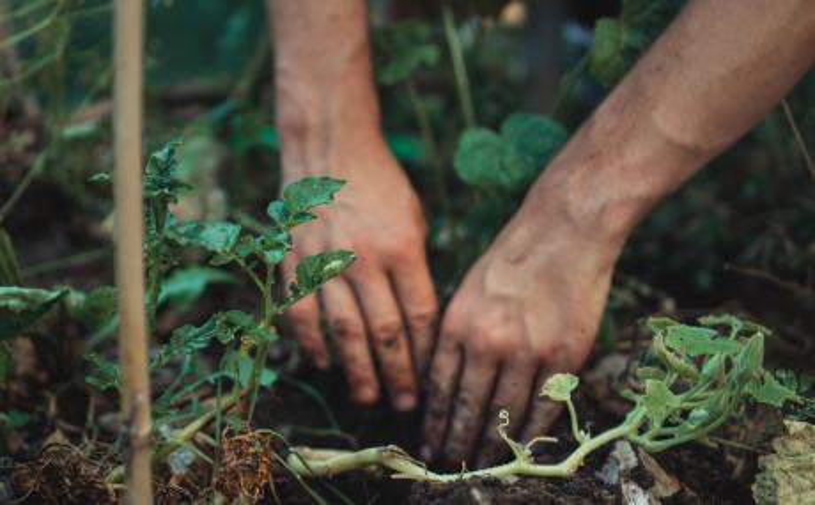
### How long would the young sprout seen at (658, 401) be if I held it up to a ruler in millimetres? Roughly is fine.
278 millimetres.

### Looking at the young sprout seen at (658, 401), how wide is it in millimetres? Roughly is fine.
75 millimetres.

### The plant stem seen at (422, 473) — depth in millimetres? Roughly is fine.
951 millimetres.

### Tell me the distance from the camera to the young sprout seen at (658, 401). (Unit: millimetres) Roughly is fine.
903 millimetres.

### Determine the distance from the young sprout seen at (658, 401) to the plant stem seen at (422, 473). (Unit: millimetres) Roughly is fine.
152 millimetres.

